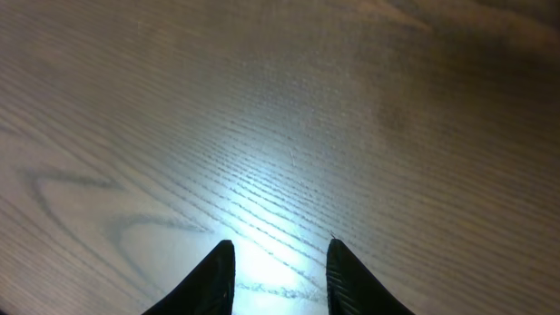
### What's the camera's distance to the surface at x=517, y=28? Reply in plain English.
The surface at x=517, y=28 has a depth from the camera of 153 millimetres.

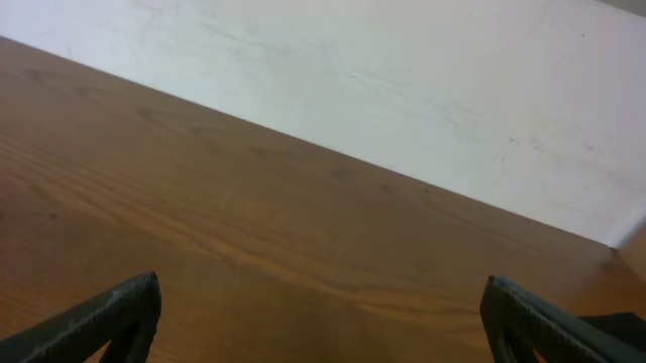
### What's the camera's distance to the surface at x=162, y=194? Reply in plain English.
The surface at x=162, y=194 has a depth from the camera of 380 millimetres.

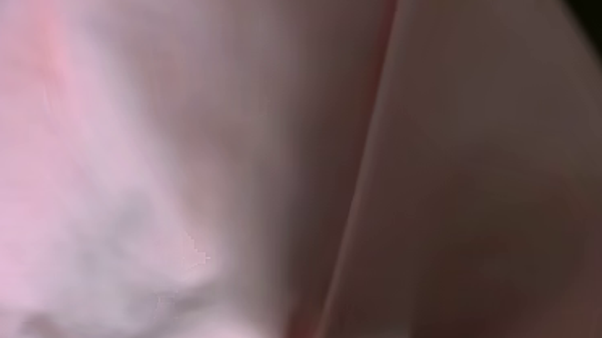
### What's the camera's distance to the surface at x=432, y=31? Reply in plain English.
The surface at x=432, y=31 has a depth from the camera of 141 millimetres.

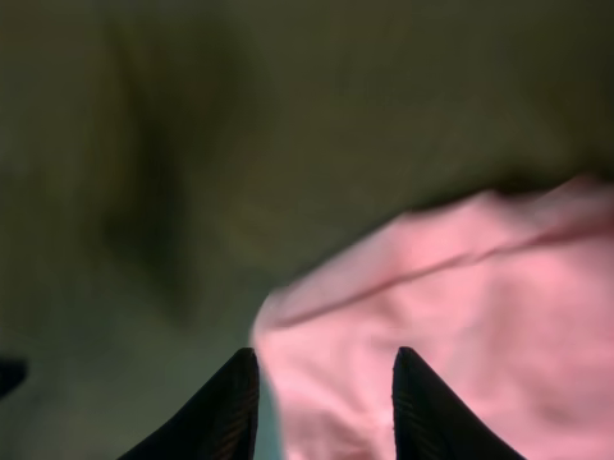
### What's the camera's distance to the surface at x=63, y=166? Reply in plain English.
The surface at x=63, y=166 has a depth from the camera of 432 millimetres.

